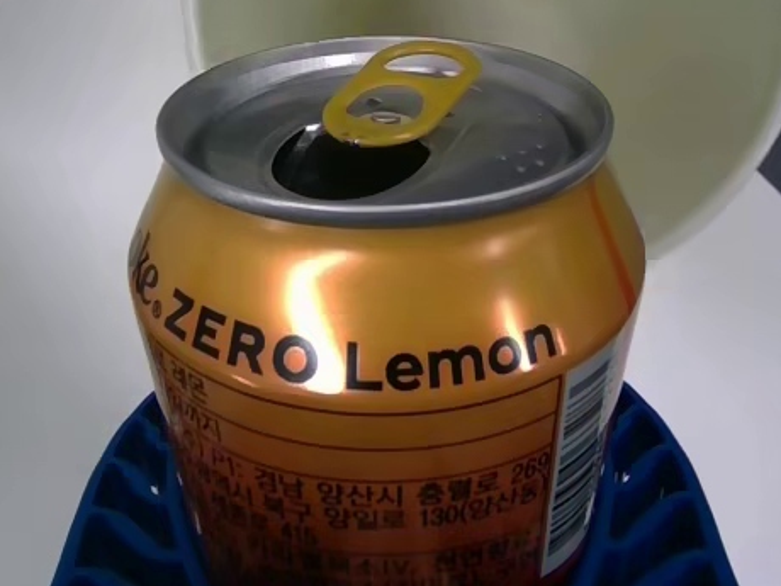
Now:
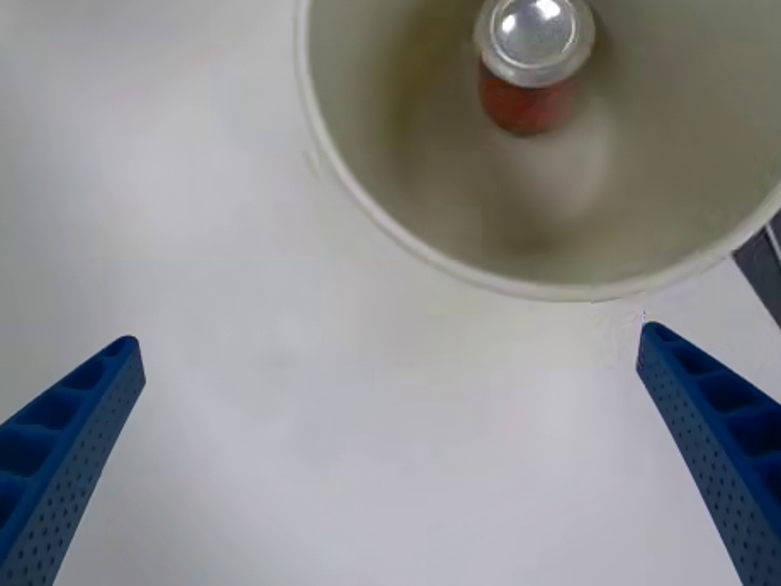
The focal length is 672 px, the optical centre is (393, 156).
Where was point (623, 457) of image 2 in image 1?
[663, 375]
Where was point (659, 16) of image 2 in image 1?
out of view
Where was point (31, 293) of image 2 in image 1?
[34, 351]
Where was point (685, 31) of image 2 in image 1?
out of view
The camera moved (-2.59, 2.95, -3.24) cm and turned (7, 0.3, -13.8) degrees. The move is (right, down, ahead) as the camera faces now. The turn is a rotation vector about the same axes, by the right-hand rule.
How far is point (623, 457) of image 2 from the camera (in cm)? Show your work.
In image 1: (663, 375)
Lens distortion: small
With the camera's turn undone = (663, 375) rotated by (-7, -0.3, 13.8) degrees = (600, 531)
Shift in y = 531 - 457 = 74 px
Pixels from centre = 531 - 156 = 375 px
Depth = (focal length * move down - pixels from centre * move ahead) / shift = (672 * 2.95 - 375 * (-3.24)) / 74 = (1982.4 - (-1215)) / 74 = 3197.4 / 74 = 43.2 cm
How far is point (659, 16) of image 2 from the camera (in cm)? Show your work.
In image 1: out of view, so can't triangulate
Depth ≈ 34.9 cm
